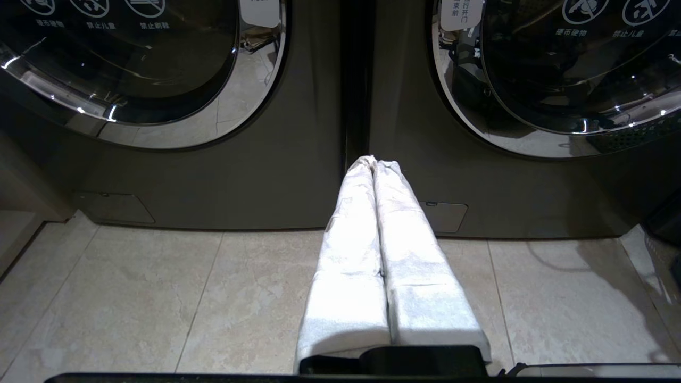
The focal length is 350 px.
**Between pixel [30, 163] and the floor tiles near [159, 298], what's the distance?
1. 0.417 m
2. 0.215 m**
1

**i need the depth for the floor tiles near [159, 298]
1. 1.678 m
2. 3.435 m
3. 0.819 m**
3

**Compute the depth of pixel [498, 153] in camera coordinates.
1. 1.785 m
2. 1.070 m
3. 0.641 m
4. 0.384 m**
3

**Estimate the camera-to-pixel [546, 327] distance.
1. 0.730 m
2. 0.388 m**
1

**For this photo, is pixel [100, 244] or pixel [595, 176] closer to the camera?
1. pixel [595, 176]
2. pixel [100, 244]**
1

